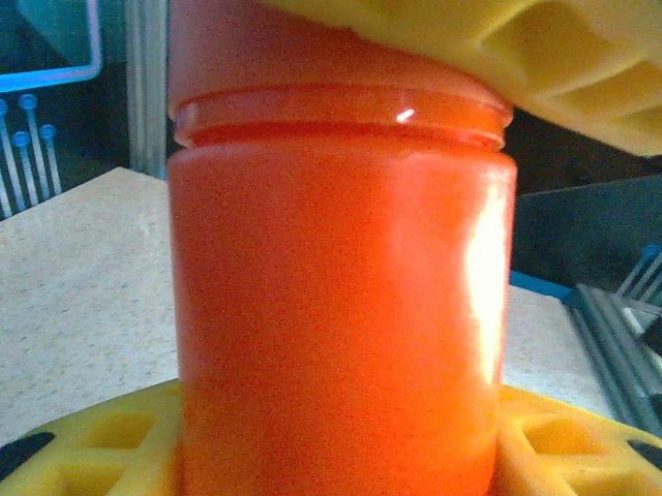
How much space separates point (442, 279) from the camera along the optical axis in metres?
0.050

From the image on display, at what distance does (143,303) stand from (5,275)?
0.451ft

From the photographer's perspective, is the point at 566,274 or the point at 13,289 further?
the point at 566,274

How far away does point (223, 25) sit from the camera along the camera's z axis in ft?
0.155

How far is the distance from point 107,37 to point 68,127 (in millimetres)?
134

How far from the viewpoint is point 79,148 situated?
21.79 inches

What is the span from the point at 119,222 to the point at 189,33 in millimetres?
524

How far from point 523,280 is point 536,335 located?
0.500 ft

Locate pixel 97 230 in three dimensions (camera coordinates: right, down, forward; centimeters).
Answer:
(-28.5, -2.0, 48.8)

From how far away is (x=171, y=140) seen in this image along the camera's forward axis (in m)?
0.672

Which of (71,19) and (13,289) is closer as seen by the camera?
(13,289)

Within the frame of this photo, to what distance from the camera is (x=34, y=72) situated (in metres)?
0.456

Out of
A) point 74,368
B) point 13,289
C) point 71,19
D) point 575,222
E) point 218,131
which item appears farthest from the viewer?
point 575,222

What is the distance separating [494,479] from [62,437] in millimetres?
67

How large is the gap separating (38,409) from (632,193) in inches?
27.79

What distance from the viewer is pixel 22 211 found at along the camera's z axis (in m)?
0.491

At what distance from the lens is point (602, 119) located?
44 mm

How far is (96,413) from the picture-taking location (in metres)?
0.068

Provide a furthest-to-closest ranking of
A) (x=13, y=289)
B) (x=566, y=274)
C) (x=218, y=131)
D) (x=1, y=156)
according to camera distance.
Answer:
(x=566, y=274) → (x=1, y=156) → (x=13, y=289) → (x=218, y=131)

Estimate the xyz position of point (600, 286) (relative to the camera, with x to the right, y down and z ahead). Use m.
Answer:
(0.420, 0.061, 0.622)

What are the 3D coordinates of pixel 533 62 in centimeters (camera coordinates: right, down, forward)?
(2.0, -1.8, 3.9)

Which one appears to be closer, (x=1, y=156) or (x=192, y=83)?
(x=192, y=83)

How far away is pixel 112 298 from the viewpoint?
401 mm
